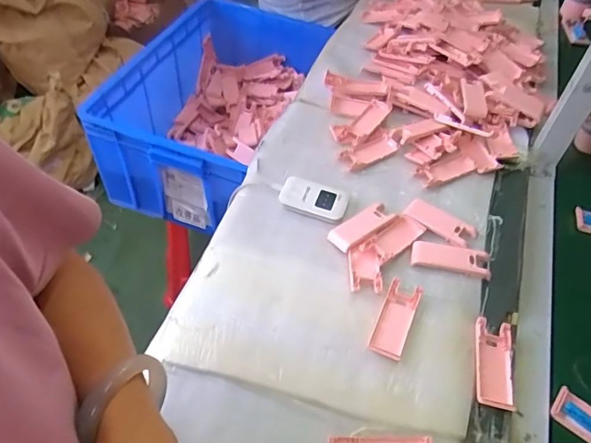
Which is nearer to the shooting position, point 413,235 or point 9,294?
point 9,294

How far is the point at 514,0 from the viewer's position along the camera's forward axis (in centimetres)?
114.0

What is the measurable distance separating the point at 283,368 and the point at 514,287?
323 millimetres

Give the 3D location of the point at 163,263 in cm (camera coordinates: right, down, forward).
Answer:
(-37.7, 12.2, 135.7)

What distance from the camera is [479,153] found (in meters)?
0.777

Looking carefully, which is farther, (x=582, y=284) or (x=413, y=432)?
(x=582, y=284)

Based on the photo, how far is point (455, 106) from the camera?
0.817 m

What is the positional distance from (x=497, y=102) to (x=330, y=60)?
1.032ft

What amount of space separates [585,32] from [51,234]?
116.9 cm

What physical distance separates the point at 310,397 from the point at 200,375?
0.404ft

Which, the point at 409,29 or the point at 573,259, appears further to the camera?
the point at 409,29

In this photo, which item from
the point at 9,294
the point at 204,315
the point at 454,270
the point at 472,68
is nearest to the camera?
the point at 9,294

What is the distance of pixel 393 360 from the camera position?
1.760 ft

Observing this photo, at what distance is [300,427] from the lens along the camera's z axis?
1.611 feet

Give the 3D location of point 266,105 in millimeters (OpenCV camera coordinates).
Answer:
(-72, -282, 1176)

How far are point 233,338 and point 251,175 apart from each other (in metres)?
0.272

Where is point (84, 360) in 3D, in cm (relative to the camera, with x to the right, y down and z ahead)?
(-13.9, 9.2, 31.1)

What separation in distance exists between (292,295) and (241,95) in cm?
76.5

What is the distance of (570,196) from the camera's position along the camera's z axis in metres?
0.732

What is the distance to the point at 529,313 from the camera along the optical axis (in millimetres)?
609

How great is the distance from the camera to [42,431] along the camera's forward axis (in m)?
0.240

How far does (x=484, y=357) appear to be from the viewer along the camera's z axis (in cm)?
54.9

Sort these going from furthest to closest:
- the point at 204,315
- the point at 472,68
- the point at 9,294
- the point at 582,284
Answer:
the point at 472,68, the point at 582,284, the point at 204,315, the point at 9,294
